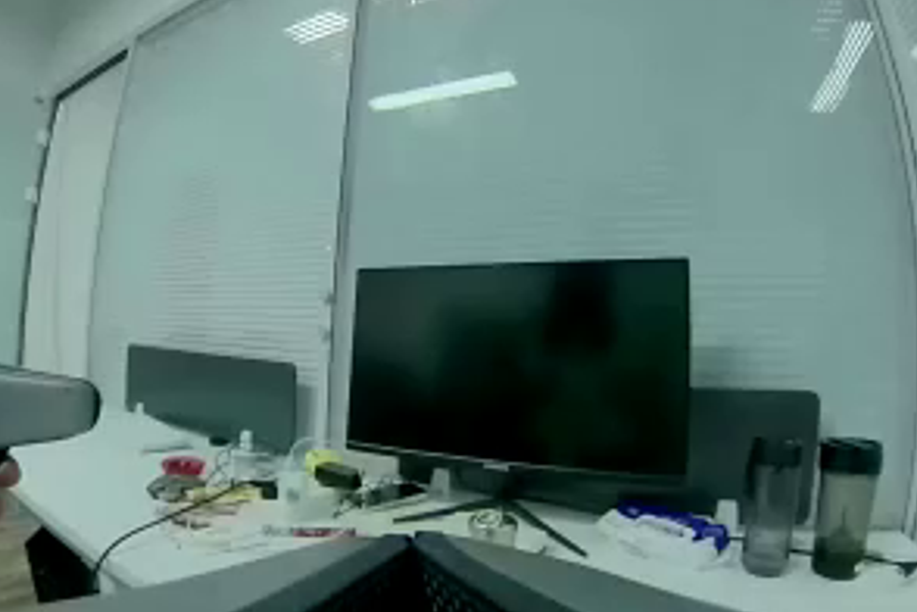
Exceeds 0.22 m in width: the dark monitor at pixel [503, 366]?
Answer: Yes.
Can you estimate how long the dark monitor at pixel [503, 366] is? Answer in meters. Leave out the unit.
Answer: 0.598
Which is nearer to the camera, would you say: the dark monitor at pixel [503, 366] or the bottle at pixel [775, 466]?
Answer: bottle
